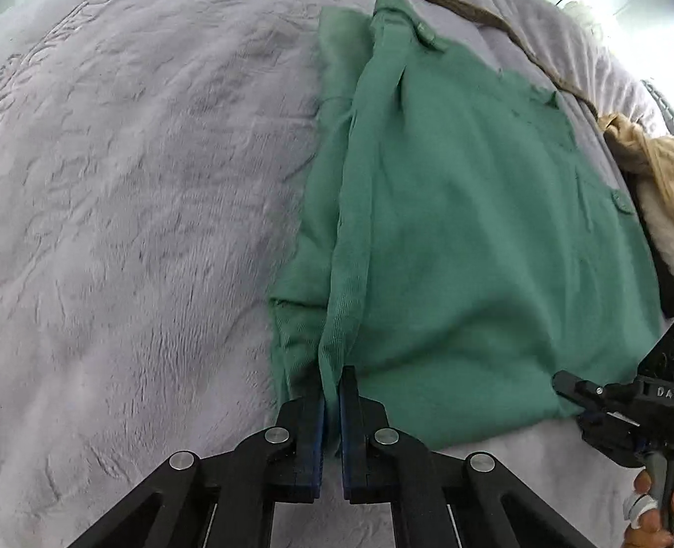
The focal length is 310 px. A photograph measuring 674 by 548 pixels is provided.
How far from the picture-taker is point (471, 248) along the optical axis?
138 mm

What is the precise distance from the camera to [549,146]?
8.33 inches

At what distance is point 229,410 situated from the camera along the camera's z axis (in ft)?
0.307

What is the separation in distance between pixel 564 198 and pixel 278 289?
0.239 m

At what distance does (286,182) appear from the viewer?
0.416ft

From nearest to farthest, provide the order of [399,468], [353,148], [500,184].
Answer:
[399,468], [353,148], [500,184]

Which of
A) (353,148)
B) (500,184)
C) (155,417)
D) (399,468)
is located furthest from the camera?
(500,184)

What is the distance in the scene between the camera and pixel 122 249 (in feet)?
0.313

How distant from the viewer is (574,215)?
199 mm

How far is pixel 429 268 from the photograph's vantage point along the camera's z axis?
0.425ft

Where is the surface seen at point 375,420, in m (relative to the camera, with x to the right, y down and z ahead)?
(0.012, 0.044, 0.083)

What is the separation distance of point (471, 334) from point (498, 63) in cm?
41.3

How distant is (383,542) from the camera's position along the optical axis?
0.090 metres

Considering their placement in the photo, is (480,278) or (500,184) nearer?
(480,278)

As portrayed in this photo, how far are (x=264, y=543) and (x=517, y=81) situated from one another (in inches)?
16.61

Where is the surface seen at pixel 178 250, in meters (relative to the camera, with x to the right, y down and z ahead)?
(-0.059, -0.010, 0.103)

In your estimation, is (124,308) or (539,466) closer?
(124,308)

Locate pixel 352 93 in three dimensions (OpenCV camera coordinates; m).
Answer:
(0.009, -0.097, 0.143)

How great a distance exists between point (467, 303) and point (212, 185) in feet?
0.398

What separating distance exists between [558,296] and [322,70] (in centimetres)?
20.5

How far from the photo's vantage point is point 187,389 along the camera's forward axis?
0.299ft

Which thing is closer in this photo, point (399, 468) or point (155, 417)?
point (399, 468)

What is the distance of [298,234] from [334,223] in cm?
1.6
